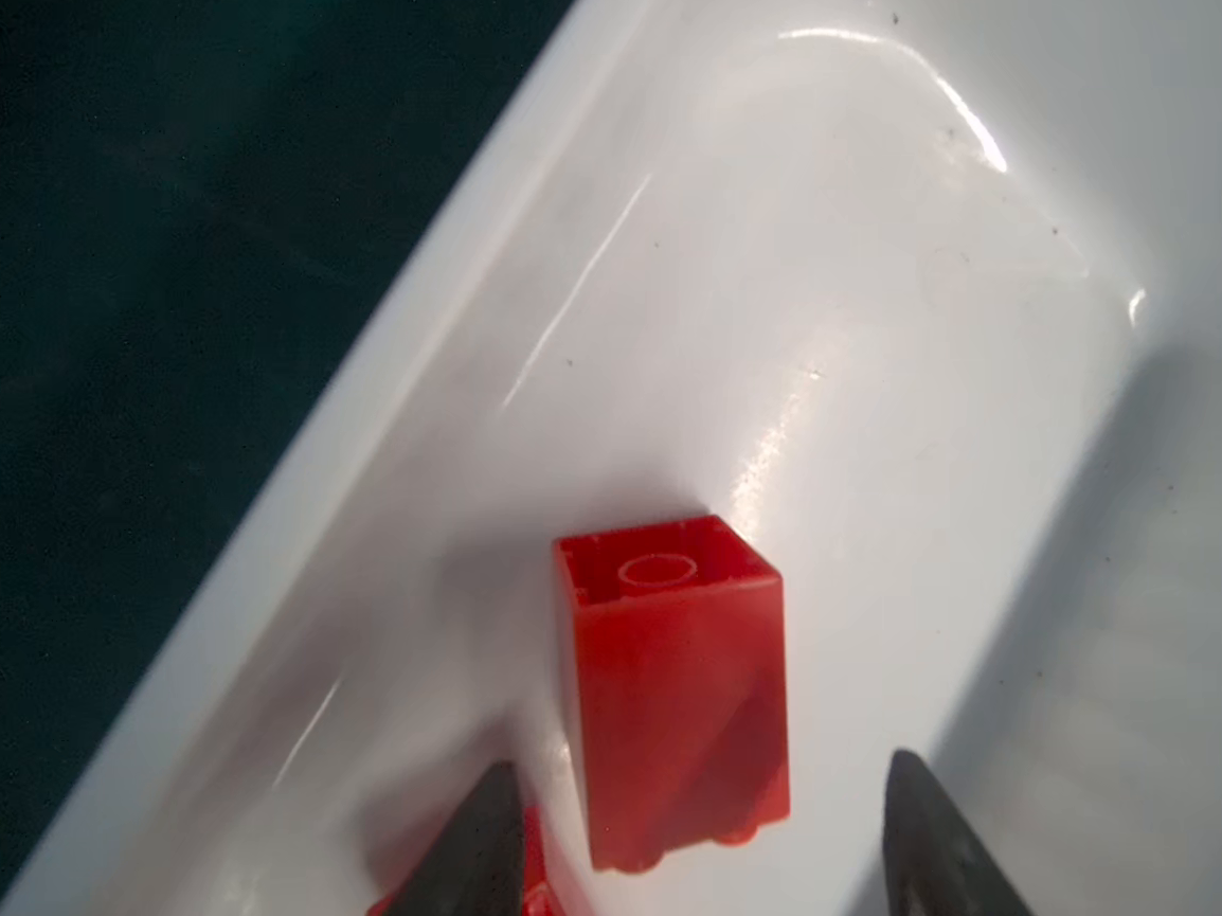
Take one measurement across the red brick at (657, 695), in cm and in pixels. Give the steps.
True span ≈ 3.2 cm
Opposite edges: (575, 706), (786, 680)
Span in the image = sqrt((786 - 575)^2 + (706 - 680)^2) = 213 px
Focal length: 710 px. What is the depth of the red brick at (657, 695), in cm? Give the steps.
Distance from the camera = focal length * true span / span in the image = 710 * 3.2 / 213 = 10.7 cm
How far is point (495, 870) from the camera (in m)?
0.078
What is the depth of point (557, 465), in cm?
12.5
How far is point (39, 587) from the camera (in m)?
0.106
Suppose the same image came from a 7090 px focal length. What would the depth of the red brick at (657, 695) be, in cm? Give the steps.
Distance from the camera = focal length * true span / span in the image = 7090 * 3.2 / 213 = 106.5 cm
